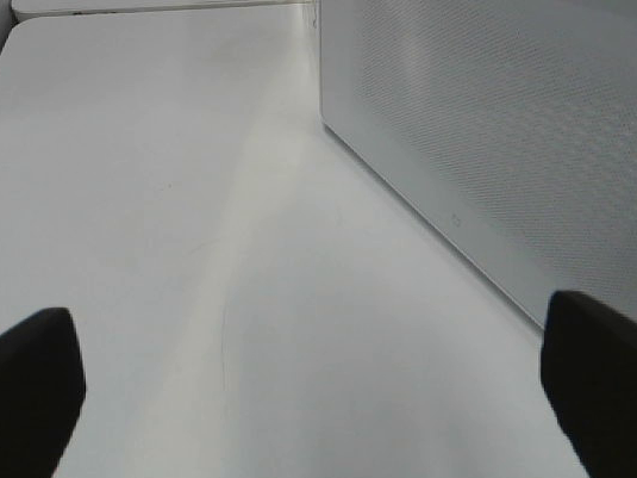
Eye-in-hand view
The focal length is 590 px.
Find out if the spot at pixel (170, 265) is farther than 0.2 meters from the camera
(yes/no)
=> yes
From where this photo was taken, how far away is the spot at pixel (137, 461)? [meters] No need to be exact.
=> 0.36 meters
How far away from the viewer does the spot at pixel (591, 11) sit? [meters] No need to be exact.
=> 0.26 meters
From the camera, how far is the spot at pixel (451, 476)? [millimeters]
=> 345 millimeters
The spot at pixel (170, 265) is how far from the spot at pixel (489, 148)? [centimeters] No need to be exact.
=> 25 centimeters
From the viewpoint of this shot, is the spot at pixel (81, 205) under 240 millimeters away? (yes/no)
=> no
